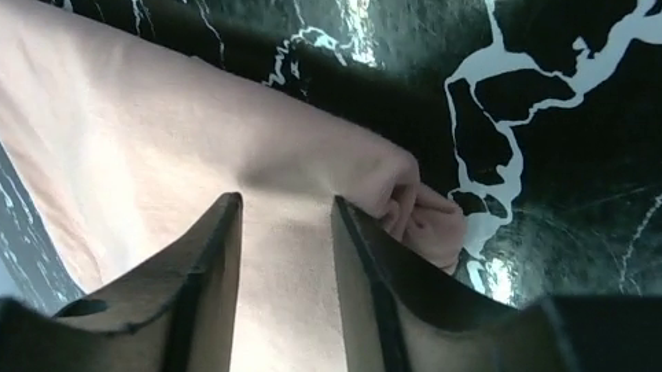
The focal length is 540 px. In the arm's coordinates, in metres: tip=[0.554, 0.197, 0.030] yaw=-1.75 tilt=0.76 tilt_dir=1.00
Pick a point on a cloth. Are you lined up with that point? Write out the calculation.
Cloth: at (124, 132)
Spot straight below the gripper: (286, 200)
Error right in the image ≈ -0.060 m
Error up in the image ≈ 0.001 m
Image right, in the arm's axes = (cos(yaw), sin(yaw)) = (cos(-1.75), sin(-1.75)) = (-0.178, -0.984)
Image up, in the arm's axes = (-sin(yaw), cos(yaw)) = (0.984, -0.178)
Move = error right × image right + error up × image up = -0.060 × (-0.178, -0.984) + 0.001 × (0.984, -0.178) = (0.012, 0.059) m
Goal = tip + move = (0.554, 0.197) + (0.012, 0.059) = (0.566, 0.256) m
Distance to move = √(0.012² + 0.059²) = 0.060 m
Lined up (within 0.02 m)? 0.060 ≥ 0.02, so no
